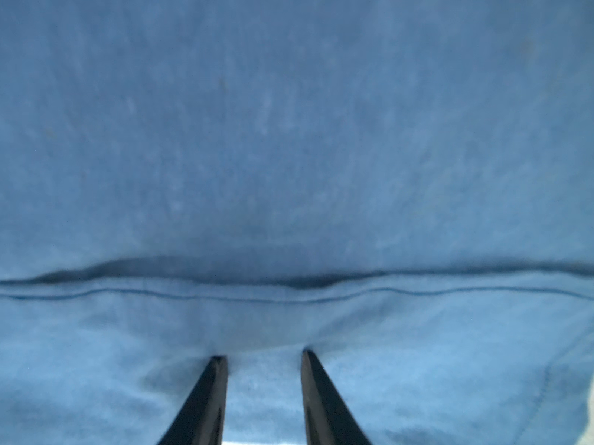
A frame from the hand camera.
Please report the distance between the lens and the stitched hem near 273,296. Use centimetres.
7.9cm
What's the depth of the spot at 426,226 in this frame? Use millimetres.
77mm
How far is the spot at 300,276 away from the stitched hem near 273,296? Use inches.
0.4in
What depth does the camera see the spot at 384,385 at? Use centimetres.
11.3cm
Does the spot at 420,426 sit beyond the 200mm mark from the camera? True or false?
false
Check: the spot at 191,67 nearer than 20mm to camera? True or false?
false
